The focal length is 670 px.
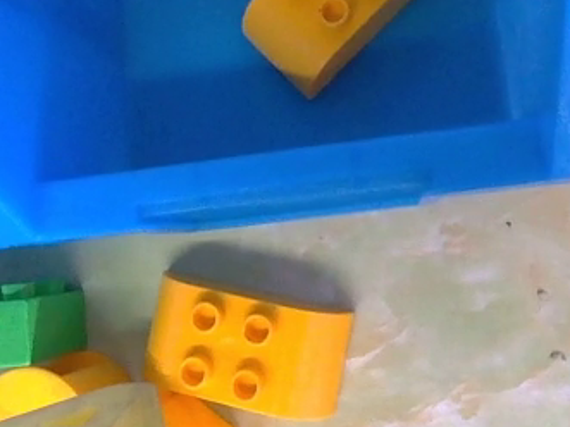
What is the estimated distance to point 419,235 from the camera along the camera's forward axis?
21.0 cm

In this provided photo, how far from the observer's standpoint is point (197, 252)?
0.749 ft

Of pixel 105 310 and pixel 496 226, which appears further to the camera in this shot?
pixel 105 310

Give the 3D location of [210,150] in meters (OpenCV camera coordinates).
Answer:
(-0.024, -0.021, 0.225)

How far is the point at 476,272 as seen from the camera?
0.674ft

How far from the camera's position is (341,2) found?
19.2cm

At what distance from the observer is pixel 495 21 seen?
201 mm

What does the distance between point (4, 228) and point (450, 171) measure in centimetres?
11.1

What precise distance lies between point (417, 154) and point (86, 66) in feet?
0.359

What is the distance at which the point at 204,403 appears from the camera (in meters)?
0.223

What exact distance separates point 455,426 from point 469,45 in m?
0.118

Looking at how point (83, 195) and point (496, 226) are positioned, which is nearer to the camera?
point (83, 195)

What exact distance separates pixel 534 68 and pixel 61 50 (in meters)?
0.131

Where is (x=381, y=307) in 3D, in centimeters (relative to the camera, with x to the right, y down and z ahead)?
(3.1, 2.9, 21.3)

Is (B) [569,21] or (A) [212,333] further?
(A) [212,333]

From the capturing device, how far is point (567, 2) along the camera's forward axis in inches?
4.26

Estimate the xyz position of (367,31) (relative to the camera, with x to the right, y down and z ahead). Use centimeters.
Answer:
(2.5, -5.6, 20.1)

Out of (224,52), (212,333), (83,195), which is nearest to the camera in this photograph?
(83,195)

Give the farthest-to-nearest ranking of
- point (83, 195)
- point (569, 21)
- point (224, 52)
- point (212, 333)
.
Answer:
point (224, 52) > point (212, 333) > point (83, 195) > point (569, 21)

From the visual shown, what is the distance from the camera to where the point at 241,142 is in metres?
0.223

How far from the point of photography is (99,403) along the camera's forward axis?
0.088 meters

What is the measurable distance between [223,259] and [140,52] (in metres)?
0.076
